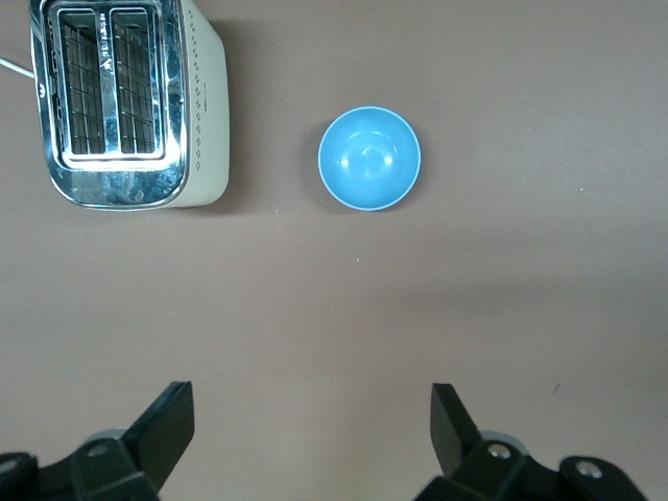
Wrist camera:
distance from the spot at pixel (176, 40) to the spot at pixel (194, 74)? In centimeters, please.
3.6cm.

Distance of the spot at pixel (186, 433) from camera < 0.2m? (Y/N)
Y.

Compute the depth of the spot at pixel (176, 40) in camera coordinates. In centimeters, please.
40.2cm.

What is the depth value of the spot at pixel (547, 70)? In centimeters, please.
56.2cm.

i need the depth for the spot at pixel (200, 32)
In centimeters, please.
45.2cm.

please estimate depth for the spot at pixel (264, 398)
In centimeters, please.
63.5cm.

